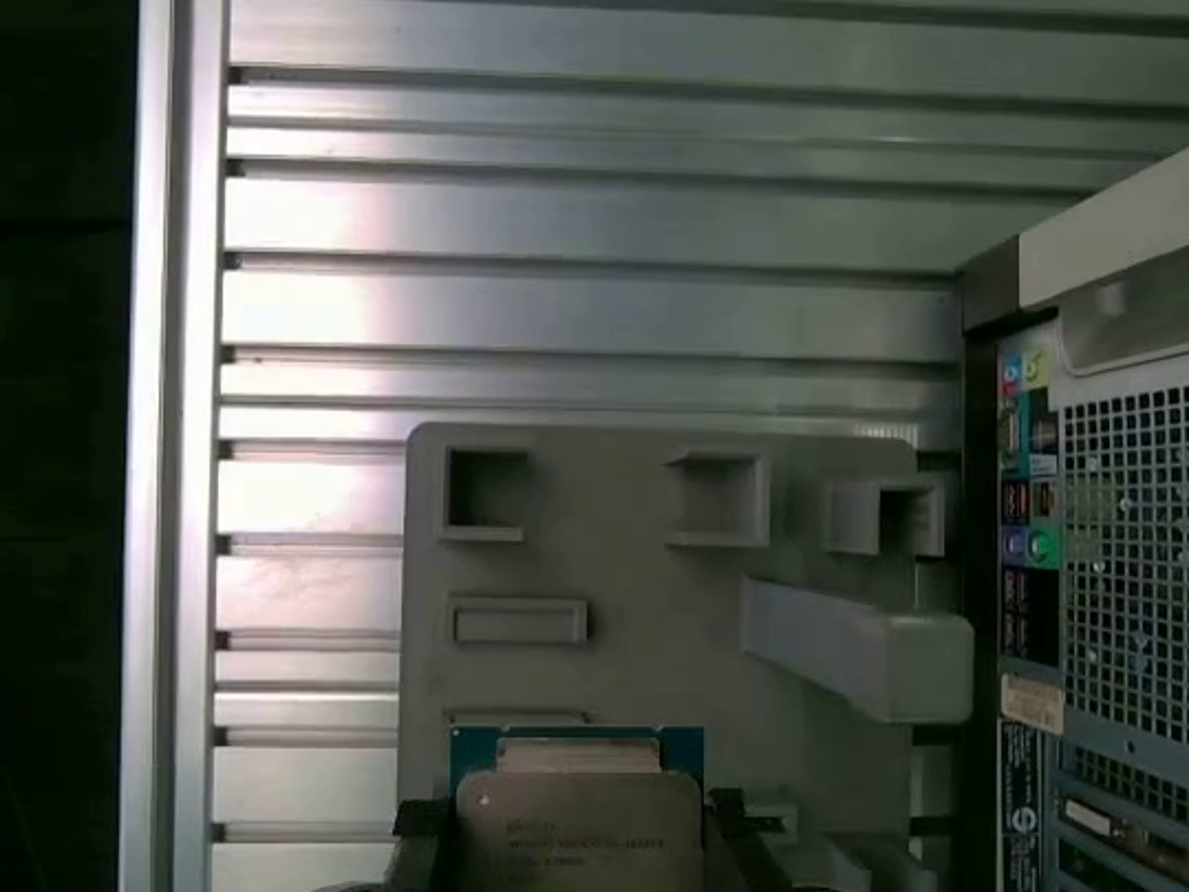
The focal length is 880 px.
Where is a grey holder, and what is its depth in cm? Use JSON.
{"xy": [903, 667], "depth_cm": 22.9}
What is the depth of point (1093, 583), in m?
0.311
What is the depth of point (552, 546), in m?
0.366
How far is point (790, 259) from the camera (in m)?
0.381
